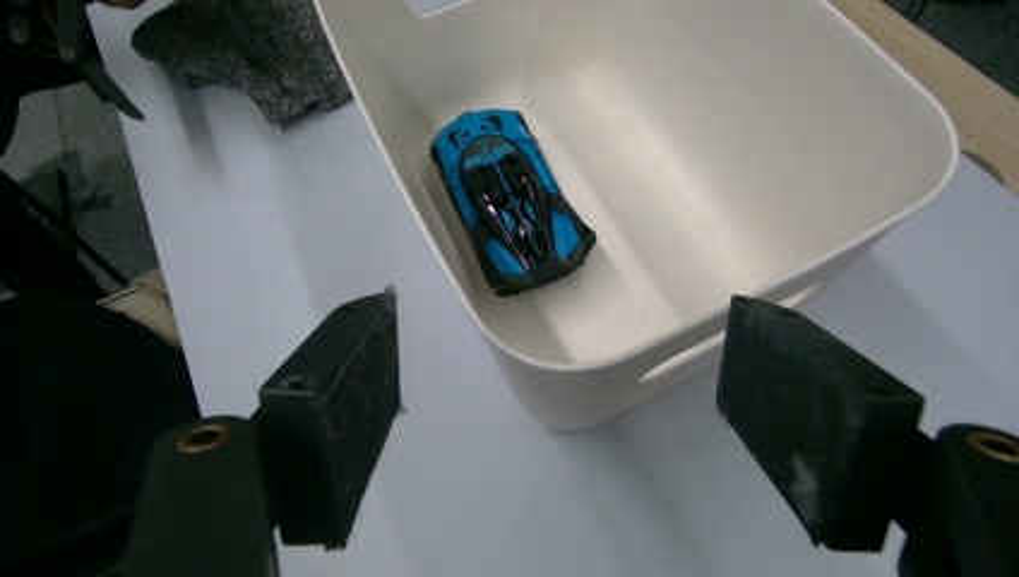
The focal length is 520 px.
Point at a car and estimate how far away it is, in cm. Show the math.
Location: (513, 198)
Opposite edges: (465, 225), (549, 173)
Span in pixels = √((549 - 465)² + (225 - 173)²) = 99 px
Physical span ≈ 6.3 cm
Distance = focal length × physical span / span in pixels = 520 × 6.3 / 99 = 33.1 cm
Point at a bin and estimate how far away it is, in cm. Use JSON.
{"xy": [844, 181], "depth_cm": 25.3}
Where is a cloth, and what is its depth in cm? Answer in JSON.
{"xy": [227, 54], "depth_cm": 38.7}
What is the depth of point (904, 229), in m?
0.328
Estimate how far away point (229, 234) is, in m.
0.372
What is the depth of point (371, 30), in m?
0.308
